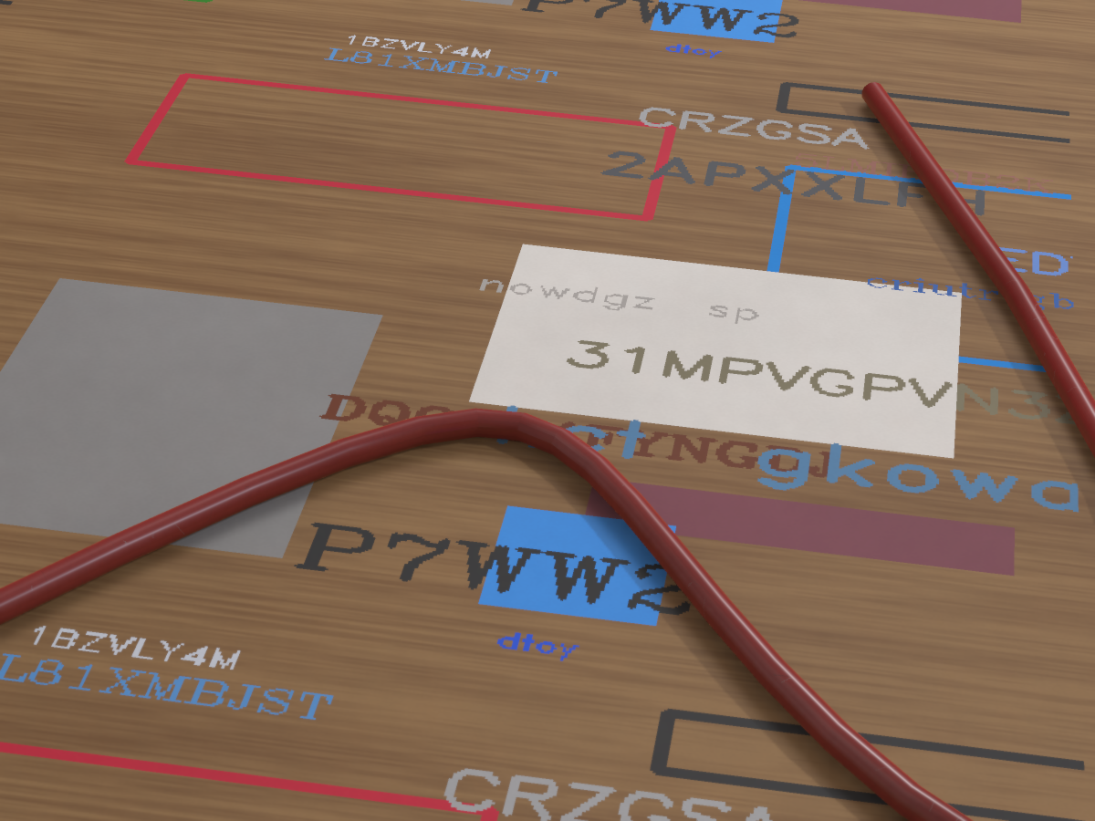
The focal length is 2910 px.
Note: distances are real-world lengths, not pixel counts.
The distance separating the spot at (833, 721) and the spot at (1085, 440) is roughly 13.7 cm.
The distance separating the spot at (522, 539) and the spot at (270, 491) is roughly 5.6 cm.
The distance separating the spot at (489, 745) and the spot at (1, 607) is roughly 10.4 cm.
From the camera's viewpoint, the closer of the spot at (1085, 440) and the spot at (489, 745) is the spot at (489, 745).
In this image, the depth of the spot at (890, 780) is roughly 54.9 cm.
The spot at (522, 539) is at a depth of 62.6 cm.
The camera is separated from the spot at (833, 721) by 56.3 cm.
